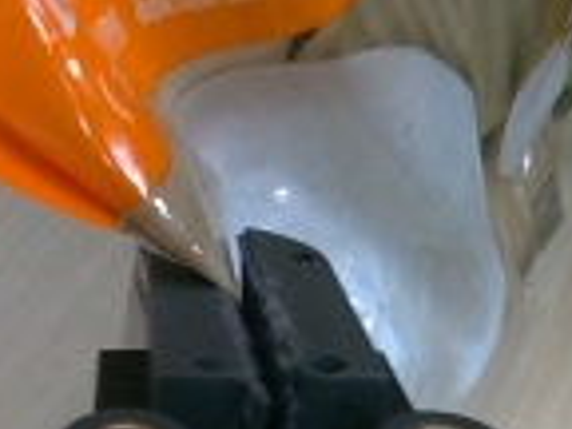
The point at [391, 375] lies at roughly 0.08 m from the camera.
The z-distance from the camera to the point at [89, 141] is 0.08 m.
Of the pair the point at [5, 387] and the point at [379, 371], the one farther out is the point at [5, 387].
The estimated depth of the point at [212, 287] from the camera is 0.10 m.
